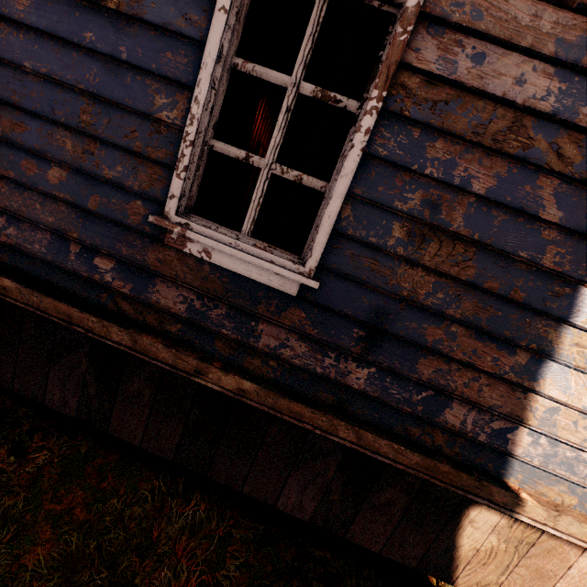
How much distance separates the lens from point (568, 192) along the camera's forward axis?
1.46m

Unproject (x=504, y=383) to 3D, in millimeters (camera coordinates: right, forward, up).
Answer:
(1232, 1711, -527)

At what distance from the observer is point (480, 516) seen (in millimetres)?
2033

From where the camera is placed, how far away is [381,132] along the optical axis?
1515 millimetres

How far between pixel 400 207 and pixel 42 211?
219cm

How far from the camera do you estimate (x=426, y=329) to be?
1.70 metres

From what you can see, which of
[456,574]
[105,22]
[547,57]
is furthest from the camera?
[456,574]

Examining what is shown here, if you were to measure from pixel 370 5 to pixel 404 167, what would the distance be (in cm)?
79

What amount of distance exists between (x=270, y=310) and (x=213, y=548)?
1.73 metres

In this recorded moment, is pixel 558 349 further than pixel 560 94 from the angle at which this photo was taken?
Yes

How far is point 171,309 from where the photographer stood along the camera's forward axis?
188 centimetres

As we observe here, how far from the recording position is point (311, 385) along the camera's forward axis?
188cm

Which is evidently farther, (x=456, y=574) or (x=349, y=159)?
(x=456, y=574)

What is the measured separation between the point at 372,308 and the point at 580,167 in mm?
1198

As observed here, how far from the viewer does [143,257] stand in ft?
6.03

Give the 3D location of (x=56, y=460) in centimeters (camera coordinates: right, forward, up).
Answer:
(-169, 209, -119)

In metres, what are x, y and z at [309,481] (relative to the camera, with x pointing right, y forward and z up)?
(0.12, 2.16, -1.39)

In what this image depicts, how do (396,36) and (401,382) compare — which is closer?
(396,36)

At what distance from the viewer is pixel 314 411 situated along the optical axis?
5.88 feet

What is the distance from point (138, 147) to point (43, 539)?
2355 millimetres

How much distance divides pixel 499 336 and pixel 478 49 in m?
1.44

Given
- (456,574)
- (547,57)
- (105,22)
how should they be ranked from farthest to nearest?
(456,574) > (105,22) > (547,57)

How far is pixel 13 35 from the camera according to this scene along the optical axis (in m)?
1.66
